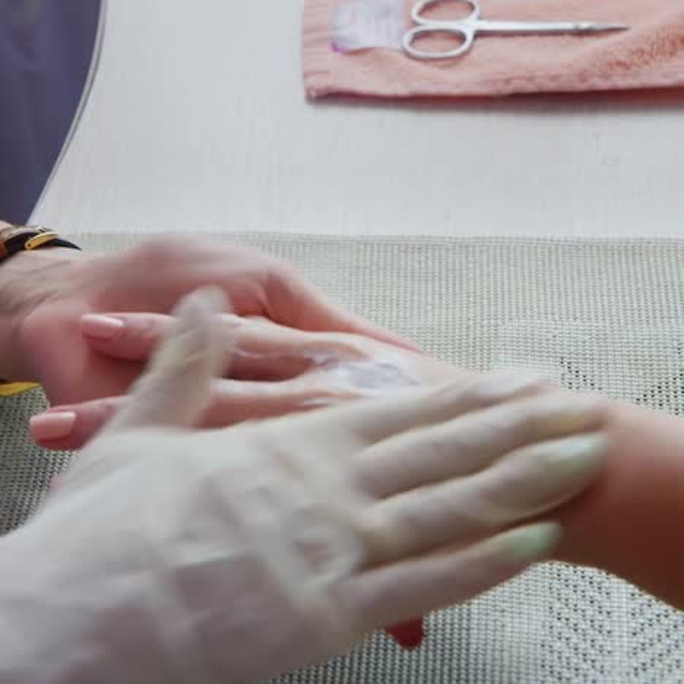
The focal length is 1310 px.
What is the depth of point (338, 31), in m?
0.514
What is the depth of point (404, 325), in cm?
43.1
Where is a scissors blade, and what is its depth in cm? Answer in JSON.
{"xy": [547, 28], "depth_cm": 49.8}
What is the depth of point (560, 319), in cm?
42.5
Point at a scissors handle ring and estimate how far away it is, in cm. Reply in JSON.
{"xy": [437, 29], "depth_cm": 50.6}
